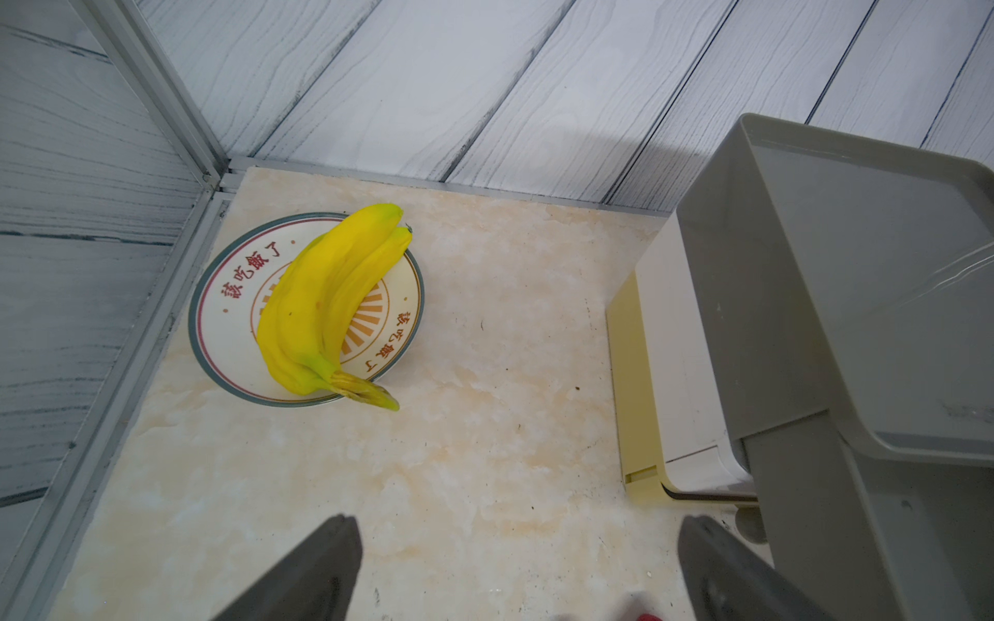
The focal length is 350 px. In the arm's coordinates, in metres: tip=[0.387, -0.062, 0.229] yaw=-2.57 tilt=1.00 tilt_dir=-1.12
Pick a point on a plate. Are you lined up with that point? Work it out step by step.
Plate: pixel (236, 285)
Where the gripper would land if it went straight down: (462, 534)
Error right in the picture ≈ -0.226 m
Error up in the picture ≈ 0.193 m
Picture right, in the arm's axes = (cos(yaw), sin(yaw)) = (cos(-2.57), sin(-2.57)) = (-0.841, -0.541)
Picture up, in the arm's axes = (-sin(yaw), cos(yaw)) = (0.541, -0.841)
Move = error right × picture right + error up × picture up = -0.226 × (-0.841, -0.541) + 0.193 × (0.541, -0.841) = (0.294, -0.040) m
Goal = tip + move = (0.387, -0.062) + (0.294, -0.040) = (0.681, -0.102) m
Distance to move = √(0.294² + (-0.040)²) = 0.297 m
Lined up (within 0.02 m)? 0.297 ≥ 0.02, so no
